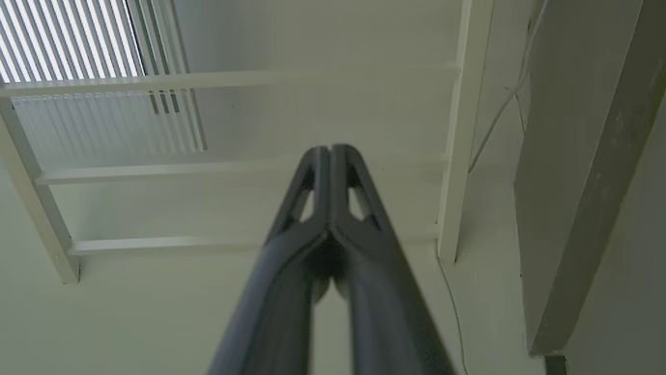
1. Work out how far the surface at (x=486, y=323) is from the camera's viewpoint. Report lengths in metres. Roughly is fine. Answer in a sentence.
From the viewpoint of this photo, the surface at (x=486, y=323) is 1.07 metres away.
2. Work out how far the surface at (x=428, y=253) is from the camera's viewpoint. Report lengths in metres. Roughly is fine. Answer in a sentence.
From the viewpoint of this photo, the surface at (x=428, y=253) is 1.07 metres away.
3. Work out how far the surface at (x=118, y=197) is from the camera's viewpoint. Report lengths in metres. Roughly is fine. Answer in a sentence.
From the viewpoint of this photo, the surface at (x=118, y=197) is 1.12 metres away.
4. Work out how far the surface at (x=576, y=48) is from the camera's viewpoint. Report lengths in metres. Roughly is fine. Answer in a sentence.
From the viewpoint of this photo, the surface at (x=576, y=48) is 0.75 metres away.
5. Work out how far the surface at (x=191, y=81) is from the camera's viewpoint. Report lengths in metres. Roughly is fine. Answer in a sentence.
From the viewpoint of this photo, the surface at (x=191, y=81) is 0.79 metres away.
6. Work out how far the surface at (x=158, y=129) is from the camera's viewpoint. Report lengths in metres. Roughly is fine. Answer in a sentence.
From the viewpoint of this photo, the surface at (x=158, y=129) is 1.04 metres away.
